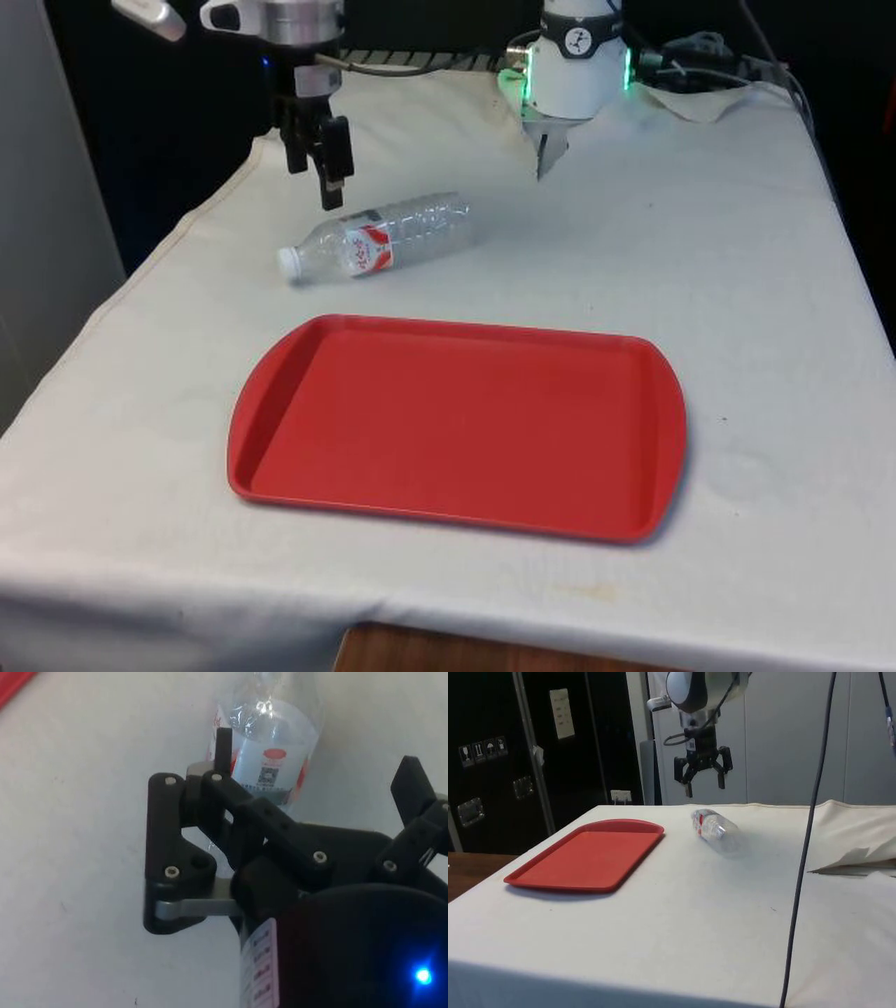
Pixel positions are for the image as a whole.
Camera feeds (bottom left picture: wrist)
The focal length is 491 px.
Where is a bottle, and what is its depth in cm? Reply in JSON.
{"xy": [271, 725], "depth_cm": 28.2}
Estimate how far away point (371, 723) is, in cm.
35.4
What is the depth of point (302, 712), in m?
0.28
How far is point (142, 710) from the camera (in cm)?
33.4
